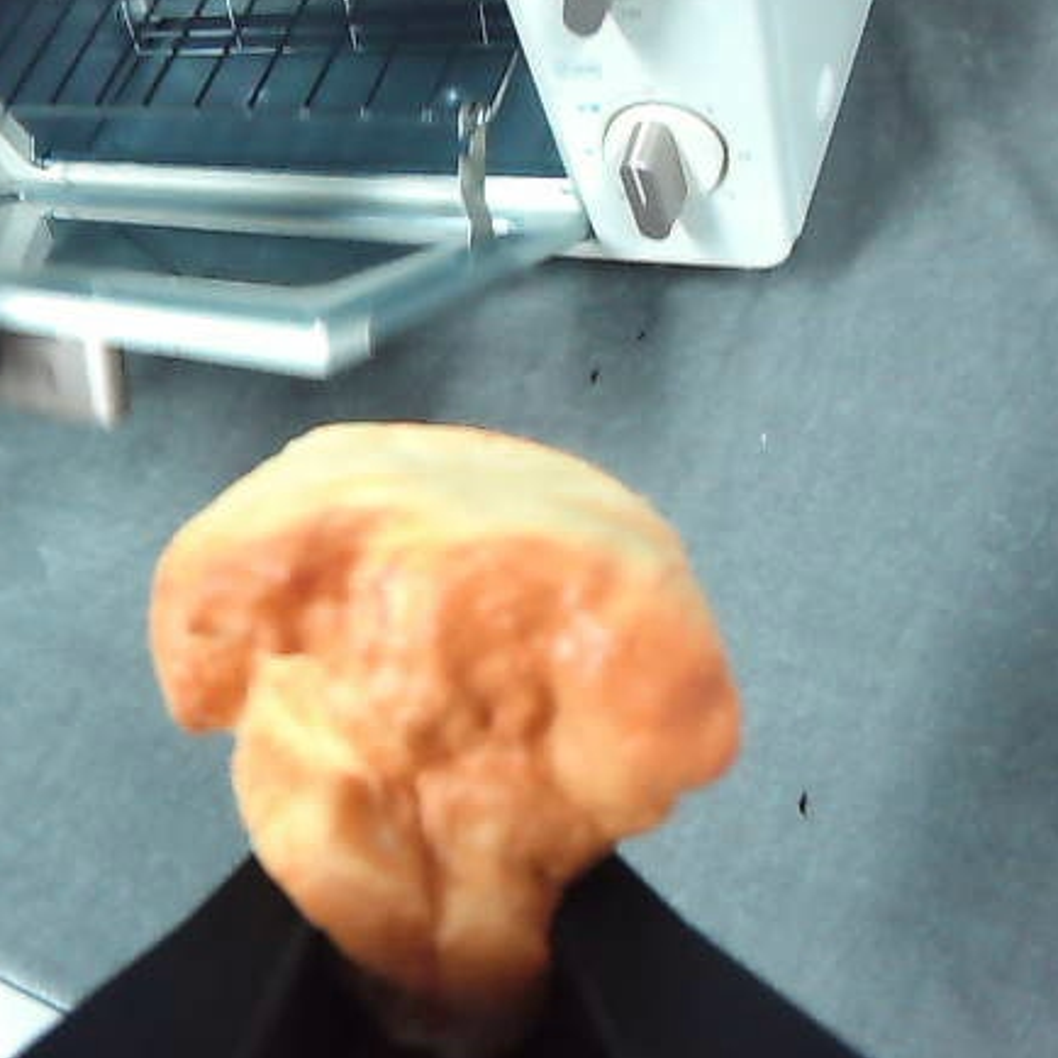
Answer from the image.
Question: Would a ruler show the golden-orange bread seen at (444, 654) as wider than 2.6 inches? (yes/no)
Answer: no

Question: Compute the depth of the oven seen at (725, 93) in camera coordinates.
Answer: approx. 12 inches

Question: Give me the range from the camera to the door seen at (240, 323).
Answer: approx. 11 inches

